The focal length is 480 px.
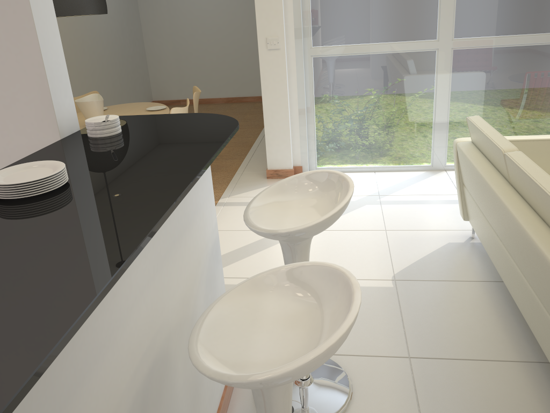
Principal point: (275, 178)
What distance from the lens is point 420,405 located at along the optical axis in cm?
207

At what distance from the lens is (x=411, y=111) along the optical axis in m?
4.64

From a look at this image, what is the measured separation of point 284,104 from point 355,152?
89 cm

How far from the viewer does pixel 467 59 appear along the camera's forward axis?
4414 mm

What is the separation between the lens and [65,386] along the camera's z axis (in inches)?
36.7

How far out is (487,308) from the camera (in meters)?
2.67

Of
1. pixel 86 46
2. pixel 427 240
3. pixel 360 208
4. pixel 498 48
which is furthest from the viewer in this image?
pixel 86 46

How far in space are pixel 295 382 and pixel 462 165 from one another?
180 centimetres

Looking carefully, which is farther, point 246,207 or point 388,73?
point 388,73

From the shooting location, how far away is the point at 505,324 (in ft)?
8.31

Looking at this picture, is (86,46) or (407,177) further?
(86,46)

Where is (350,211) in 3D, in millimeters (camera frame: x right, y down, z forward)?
(639, 276, 4026)

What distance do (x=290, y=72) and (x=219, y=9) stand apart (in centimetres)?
447

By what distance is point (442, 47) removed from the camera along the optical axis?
439cm

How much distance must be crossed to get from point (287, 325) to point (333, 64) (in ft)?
12.1

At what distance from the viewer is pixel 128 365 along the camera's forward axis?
1202 millimetres

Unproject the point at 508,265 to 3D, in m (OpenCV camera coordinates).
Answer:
(1.18, 0.44, 2.39)

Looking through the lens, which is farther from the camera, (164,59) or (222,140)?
(164,59)

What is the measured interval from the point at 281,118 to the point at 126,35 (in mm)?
4699

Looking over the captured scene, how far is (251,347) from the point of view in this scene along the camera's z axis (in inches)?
46.3

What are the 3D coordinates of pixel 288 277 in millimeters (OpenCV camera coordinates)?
(38, 289, 1383)

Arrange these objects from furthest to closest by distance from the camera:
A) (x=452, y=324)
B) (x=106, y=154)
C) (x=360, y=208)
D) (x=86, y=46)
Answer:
(x=86, y=46)
(x=360, y=208)
(x=452, y=324)
(x=106, y=154)

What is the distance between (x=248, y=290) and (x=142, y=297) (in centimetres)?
30
